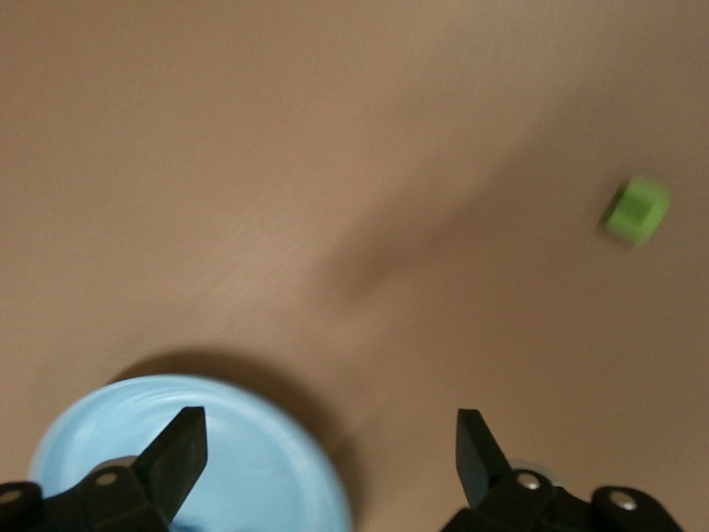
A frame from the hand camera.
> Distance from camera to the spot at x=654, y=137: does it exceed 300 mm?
No.
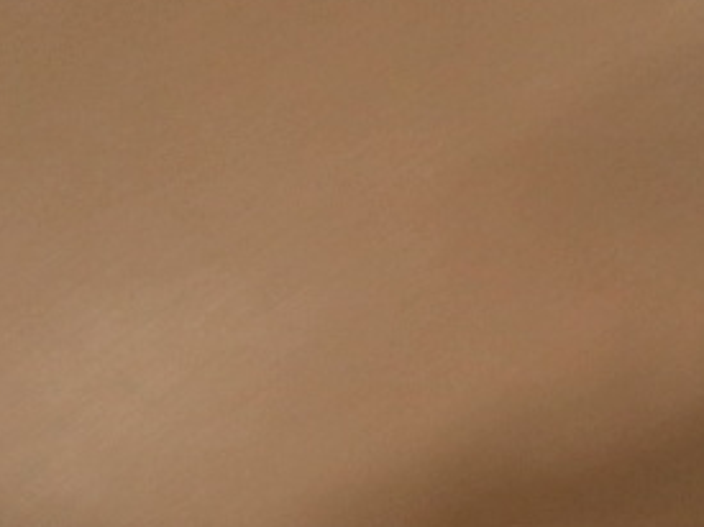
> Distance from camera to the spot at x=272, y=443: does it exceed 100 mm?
Yes.
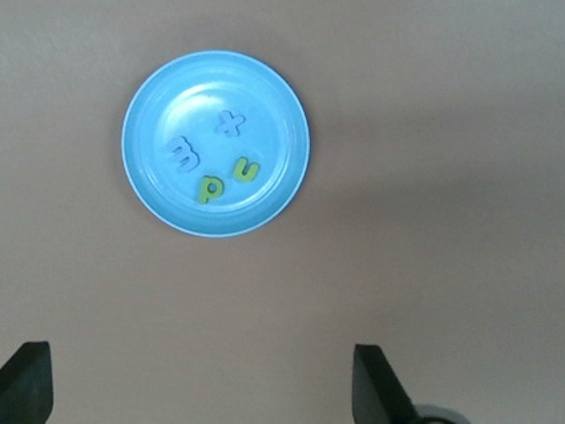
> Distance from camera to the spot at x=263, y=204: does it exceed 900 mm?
No.
